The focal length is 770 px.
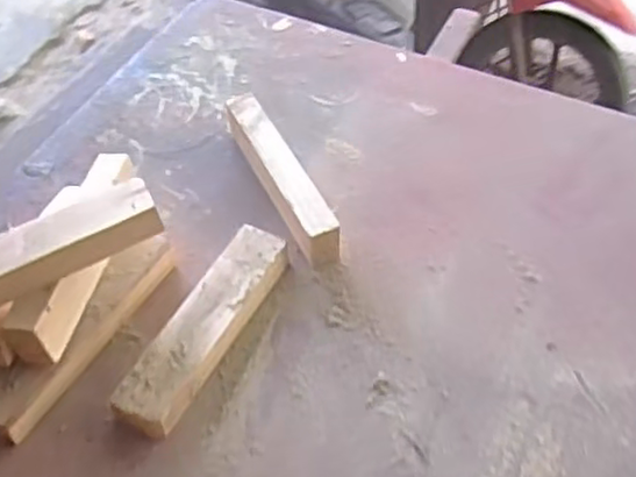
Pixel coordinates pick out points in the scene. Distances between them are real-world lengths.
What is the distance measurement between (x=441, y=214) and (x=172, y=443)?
422 millimetres

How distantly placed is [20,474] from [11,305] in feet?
0.517

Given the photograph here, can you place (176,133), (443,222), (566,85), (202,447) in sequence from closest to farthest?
1. (202,447)
2. (443,222)
3. (176,133)
4. (566,85)

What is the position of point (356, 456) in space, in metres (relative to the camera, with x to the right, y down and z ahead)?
(0.037, 0.209, 0.740)

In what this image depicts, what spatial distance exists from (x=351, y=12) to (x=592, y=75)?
730mm

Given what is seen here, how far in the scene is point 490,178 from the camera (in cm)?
97.9

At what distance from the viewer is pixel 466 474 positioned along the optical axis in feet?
2.380

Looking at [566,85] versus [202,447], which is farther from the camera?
[566,85]

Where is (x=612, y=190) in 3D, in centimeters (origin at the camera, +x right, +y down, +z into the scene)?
(36.1, -5.9, 94.1)

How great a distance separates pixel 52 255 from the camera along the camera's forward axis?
2.453 ft

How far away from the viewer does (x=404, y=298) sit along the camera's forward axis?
859mm

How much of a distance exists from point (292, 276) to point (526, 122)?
1.316 feet

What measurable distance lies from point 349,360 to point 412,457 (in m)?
0.121

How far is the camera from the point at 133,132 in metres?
1.034

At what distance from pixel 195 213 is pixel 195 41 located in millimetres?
338

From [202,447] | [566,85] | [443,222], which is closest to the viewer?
[202,447]

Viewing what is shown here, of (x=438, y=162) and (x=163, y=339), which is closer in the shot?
(x=163, y=339)

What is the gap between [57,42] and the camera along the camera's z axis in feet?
8.577

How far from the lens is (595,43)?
7.097ft

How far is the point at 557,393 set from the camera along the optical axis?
77.8 centimetres

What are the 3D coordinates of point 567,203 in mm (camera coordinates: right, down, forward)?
(305, -43, 938)

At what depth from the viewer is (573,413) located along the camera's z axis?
76.3 centimetres
